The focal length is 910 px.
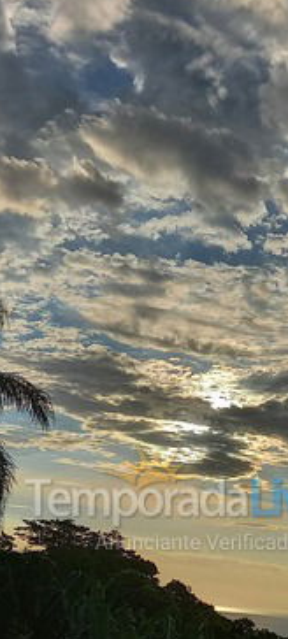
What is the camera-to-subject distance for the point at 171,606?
73.6ft

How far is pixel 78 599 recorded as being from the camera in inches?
598

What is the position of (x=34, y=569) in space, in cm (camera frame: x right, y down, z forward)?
(-166, 378, 1352)

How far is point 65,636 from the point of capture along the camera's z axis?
40.1ft

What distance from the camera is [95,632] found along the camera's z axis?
39.1 ft

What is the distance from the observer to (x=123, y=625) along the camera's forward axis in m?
12.9

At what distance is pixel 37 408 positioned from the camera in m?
17.6

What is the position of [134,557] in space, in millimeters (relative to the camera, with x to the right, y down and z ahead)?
(-398, 9475, 35531)

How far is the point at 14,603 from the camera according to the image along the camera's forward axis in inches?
498

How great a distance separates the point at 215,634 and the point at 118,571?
6.64 metres

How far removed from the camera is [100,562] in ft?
98.5

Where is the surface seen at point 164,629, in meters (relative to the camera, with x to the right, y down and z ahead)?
(0.35, 5.59, 15.97)

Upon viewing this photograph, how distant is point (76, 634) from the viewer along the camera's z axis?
12484 mm
